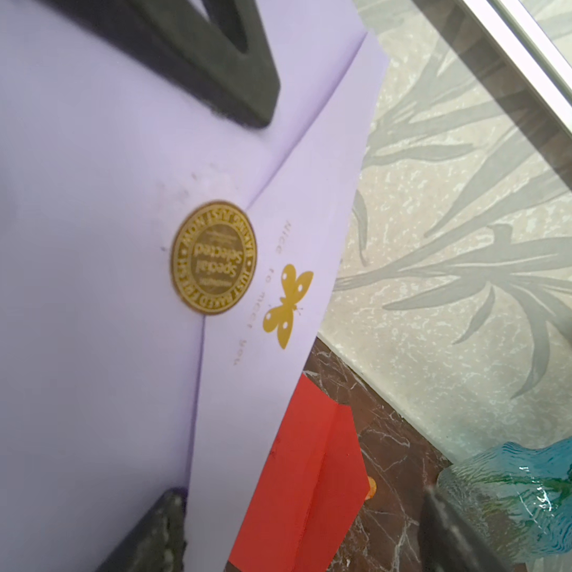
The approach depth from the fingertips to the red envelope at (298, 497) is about 7.0 inches.
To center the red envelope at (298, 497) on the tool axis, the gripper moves 0.1 inches left and 9.4 inches down.
